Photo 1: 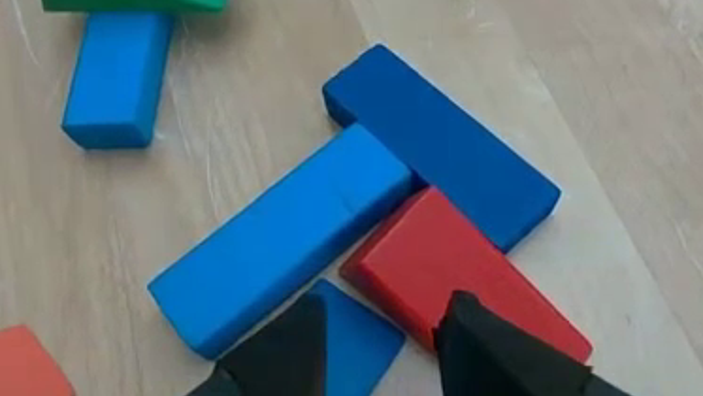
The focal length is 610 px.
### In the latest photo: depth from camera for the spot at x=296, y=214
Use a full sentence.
Looking through the camera, the spot at x=296, y=214 is about 16.6 centimeters away.

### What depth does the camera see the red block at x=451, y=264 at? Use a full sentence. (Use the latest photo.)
The range from the camera to the red block at x=451, y=264 is 15.1 centimeters.

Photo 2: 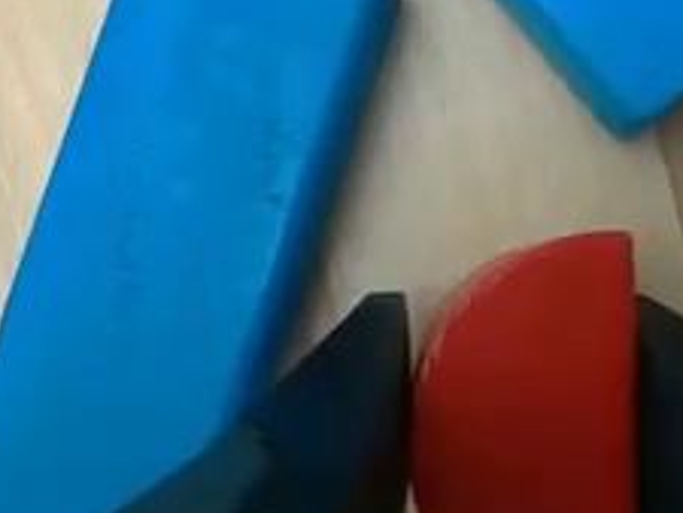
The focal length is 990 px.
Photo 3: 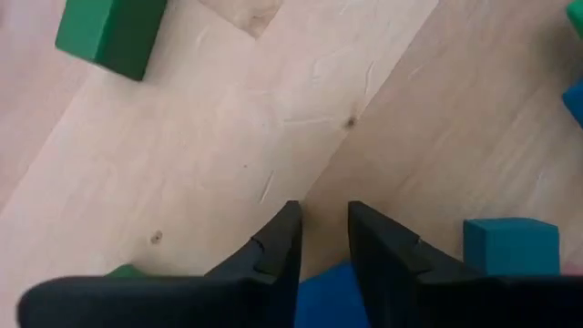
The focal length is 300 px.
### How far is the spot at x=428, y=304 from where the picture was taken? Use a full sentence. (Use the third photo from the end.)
The spot at x=428, y=304 is at a depth of 14.8 centimeters.

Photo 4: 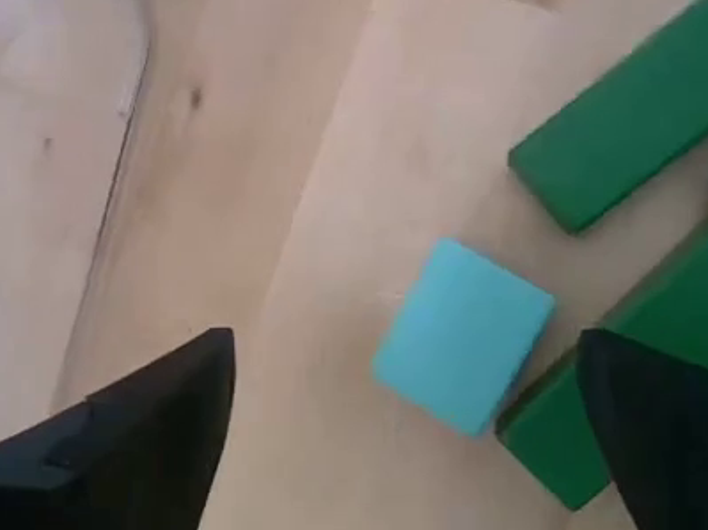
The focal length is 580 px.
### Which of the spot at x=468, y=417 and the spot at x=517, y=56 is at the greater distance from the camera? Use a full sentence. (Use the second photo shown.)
Of the pair the spot at x=468, y=417 and the spot at x=517, y=56, the one farther out is the spot at x=517, y=56.

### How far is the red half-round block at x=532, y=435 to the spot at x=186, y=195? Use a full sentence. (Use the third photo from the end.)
As the crow flies, the red half-round block at x=532, y=435 to the spot at x=186, y=195 is 4.5 centimeters.

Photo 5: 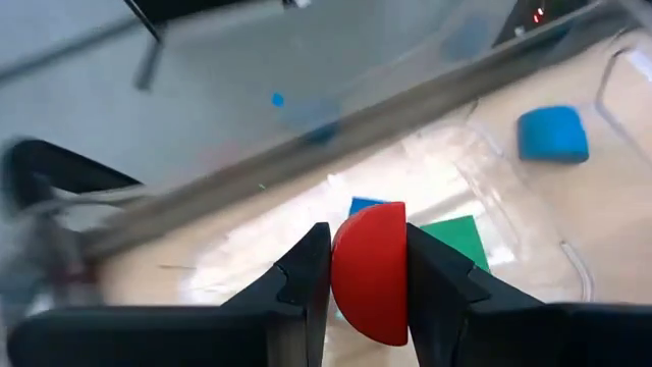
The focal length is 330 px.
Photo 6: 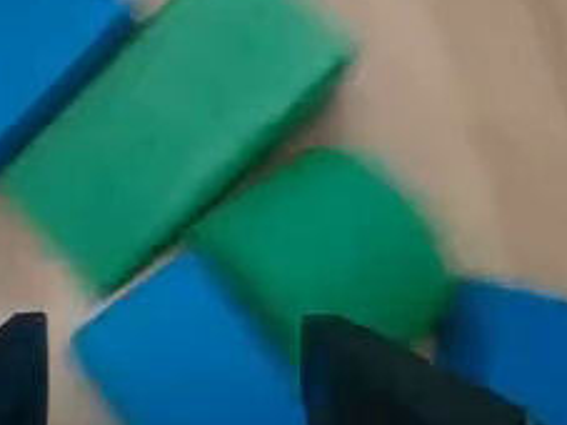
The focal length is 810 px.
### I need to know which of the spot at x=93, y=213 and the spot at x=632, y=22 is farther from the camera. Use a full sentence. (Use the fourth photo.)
Between the spot at x=93, y=213 and the spot at x=632, y=22, the object deeper in the scene is the spot at x=93, y=213.

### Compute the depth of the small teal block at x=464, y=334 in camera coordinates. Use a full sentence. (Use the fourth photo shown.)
From the look of it, the small teal block at x=464, y=334 is 12.9 centimeters from the camera.

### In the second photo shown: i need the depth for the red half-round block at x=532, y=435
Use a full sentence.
The estimated depth of the red half-round block at x=532, y=435 from the camera is 8.8 centimeters.

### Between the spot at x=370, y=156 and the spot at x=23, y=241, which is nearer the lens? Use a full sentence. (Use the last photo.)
Of the spot at x=23, y=241 and the spot at x=370, y=156, the one in front from the camera's view is the spot at x=23, y=241.

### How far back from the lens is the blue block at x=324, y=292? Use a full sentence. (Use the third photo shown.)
The z-distance from the camera to the blue block at x=324, y=292 is 10.8 centimeters.

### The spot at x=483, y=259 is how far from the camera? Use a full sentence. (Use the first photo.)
The image puts the spot at x=483, y=259 at a depth of 15.3 centimeters.

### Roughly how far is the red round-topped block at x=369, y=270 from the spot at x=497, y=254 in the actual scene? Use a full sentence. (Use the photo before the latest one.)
The segment joining the red round-topped block at x=369, y=270 and the spot at x=497, y=254 has a length of 14.8 centimeters.

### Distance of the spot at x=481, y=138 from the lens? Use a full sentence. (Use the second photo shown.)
The spot at x=481, y=138 has a depth from the camera of 11.8 centimeters.

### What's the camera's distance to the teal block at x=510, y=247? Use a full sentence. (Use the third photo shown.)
The distance from the camera to the teal block at x=510, y=247 is 9.5 centimeters.

